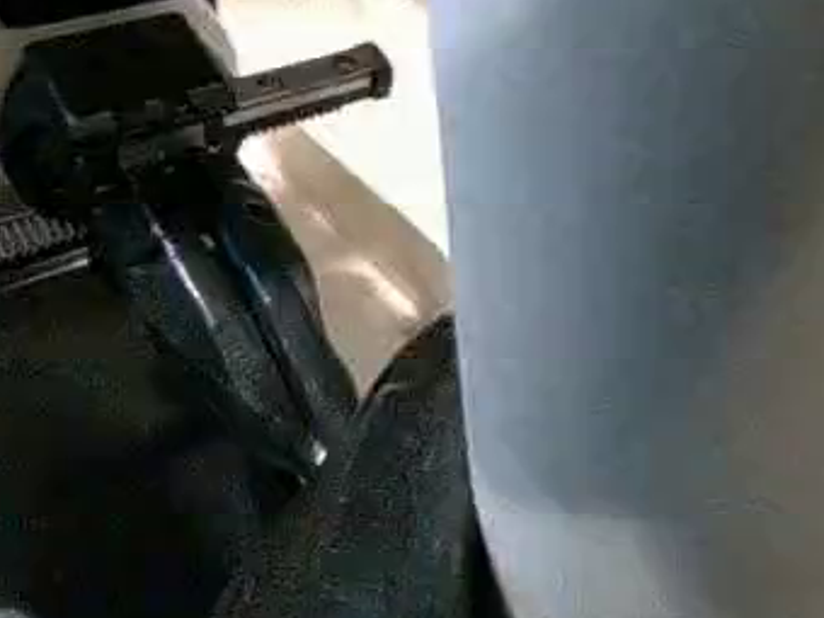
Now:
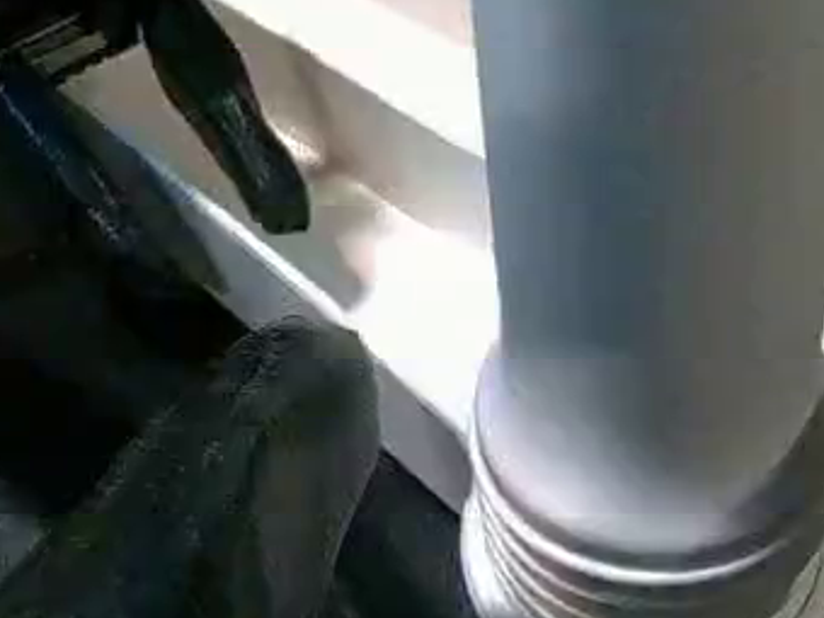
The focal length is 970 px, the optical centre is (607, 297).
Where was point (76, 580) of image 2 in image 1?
on the gripper
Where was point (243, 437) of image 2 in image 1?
on the gripper
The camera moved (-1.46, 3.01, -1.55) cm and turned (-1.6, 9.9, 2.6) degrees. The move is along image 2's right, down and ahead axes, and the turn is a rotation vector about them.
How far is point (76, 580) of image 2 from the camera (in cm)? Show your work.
In image 1: it moves with the camera, so can't triangulate
Estimated depth ≈ 6.3 cm
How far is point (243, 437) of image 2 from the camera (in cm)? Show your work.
In image 1: it moves with the camera, so can't triangulate
Estimated depth ≈ 7.7 cm
